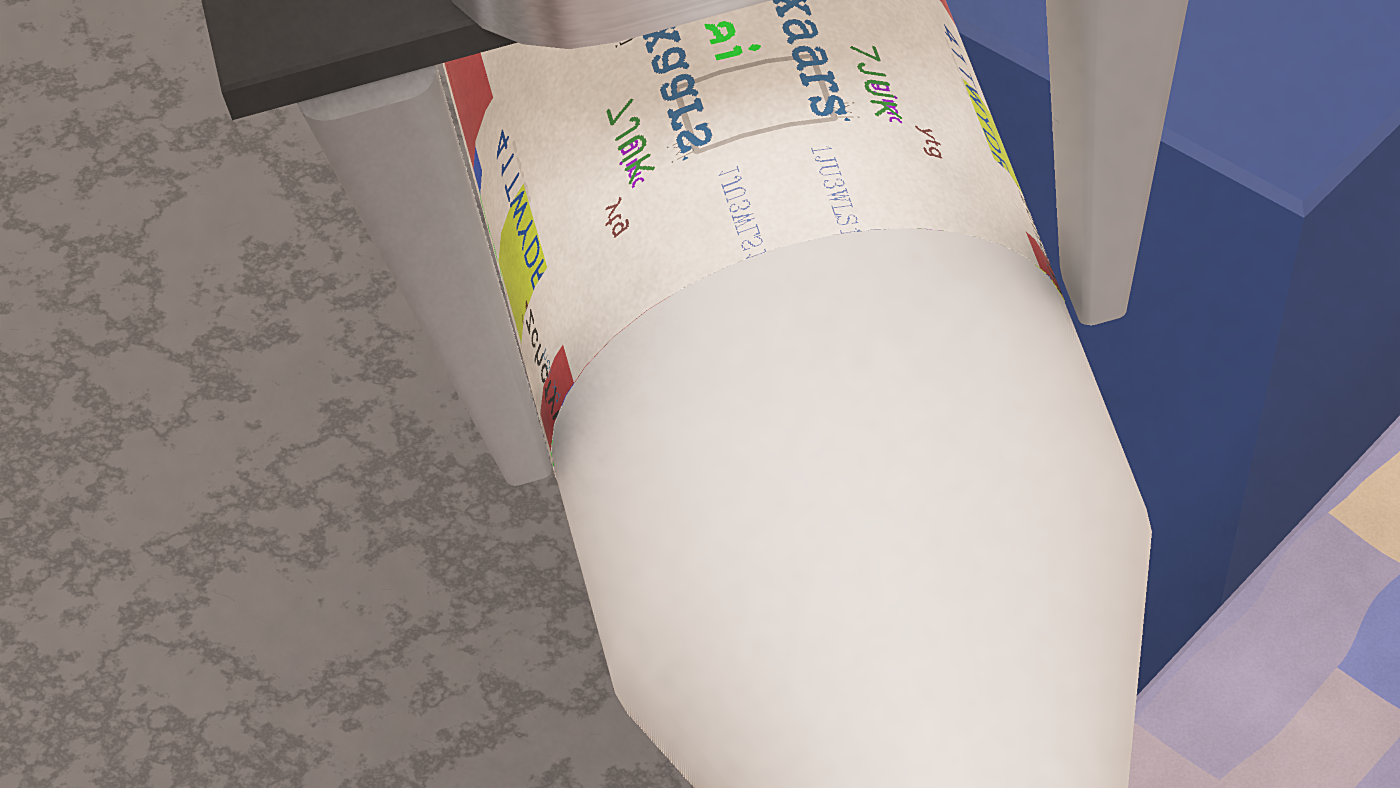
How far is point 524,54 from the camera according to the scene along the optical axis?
458 millimetres

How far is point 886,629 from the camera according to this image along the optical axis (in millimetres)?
398

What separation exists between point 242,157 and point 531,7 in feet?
6.23

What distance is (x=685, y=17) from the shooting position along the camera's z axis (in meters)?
0.35

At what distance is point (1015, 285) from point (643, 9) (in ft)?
0.32

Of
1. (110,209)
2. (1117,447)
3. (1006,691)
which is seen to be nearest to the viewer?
(1006,691)

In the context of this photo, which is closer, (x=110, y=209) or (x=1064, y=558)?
(x=1064, y=558)

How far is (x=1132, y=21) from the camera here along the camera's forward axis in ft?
1.26

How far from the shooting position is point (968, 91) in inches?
18.00

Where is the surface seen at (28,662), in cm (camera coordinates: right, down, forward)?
(-40.3, 16.1, 191.6)

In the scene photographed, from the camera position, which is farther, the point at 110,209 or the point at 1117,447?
the point at 110,209

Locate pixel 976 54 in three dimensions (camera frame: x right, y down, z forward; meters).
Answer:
(0.115, -0.141, 1.325)

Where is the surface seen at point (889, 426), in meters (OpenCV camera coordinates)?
(0.024, 0.004, 0.405)

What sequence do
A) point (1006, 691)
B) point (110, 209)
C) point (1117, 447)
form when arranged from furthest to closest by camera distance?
point (110, 209)
point (1117, 447)
point (1006, 691)

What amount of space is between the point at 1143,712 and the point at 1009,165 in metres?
0.39

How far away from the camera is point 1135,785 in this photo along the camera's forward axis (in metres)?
0.81

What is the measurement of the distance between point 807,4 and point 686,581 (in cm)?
8.9

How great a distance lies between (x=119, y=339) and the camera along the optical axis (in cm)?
209.8

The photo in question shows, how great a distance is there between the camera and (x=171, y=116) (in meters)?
2.25

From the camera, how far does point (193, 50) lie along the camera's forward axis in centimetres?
229.3

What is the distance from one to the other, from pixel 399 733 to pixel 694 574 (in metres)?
1.50

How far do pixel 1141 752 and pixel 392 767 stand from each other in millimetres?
1100

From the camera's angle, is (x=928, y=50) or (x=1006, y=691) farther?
(x=928, y=50)
